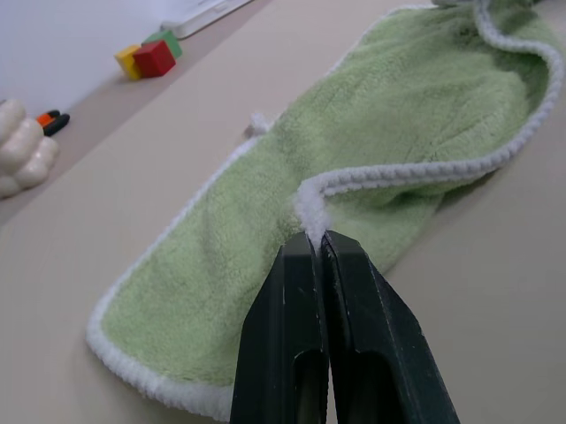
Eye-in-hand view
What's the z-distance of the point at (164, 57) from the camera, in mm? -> approx. 509mm
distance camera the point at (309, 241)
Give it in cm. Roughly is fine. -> approx. 9cm
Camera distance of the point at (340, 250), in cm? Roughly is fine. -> approx. 8cm
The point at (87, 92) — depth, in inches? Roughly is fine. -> approx. 22in
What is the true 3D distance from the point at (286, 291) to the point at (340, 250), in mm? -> approx. 18mm
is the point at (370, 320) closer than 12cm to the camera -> yes
